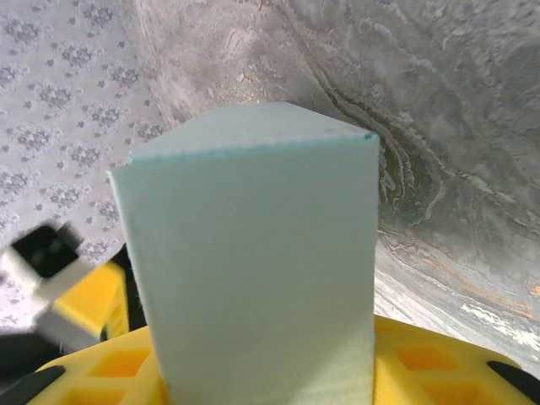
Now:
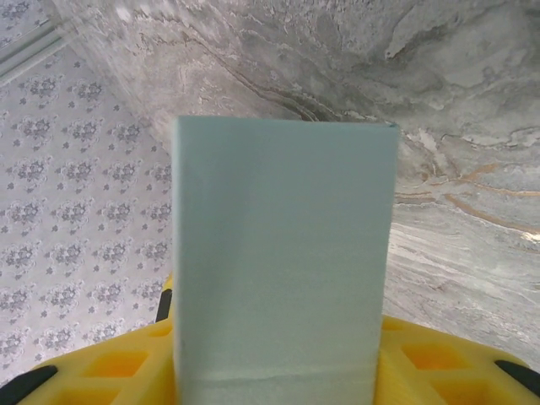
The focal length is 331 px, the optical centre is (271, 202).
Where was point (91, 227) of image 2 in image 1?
[48, 161]
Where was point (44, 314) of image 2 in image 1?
out of view
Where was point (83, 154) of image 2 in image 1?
[66, 80]
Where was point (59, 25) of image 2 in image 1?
out of view
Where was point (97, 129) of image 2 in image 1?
[92, 59]
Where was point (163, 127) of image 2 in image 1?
[169, 85]
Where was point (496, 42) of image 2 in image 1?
out of view
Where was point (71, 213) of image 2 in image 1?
[30, 138]
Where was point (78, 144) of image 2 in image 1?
[65, 67]
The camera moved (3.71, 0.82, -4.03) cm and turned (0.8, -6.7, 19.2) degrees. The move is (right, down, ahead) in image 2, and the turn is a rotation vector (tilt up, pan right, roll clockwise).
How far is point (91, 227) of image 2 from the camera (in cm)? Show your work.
In image 1: (48, 161)
Lens distortion: small
With the camera's turn undone = (48, 161) rotated by (-0.8, 6.7, -19.2) degrees = (100, 233)
Parallax in x = 100 - 91 = 9 px, too small to triangulate
Depth ≈ 68.9 cm
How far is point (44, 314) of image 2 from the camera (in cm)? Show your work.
In image 1: out of view, so can't triangulate
Depth ≈ 65.9 cm
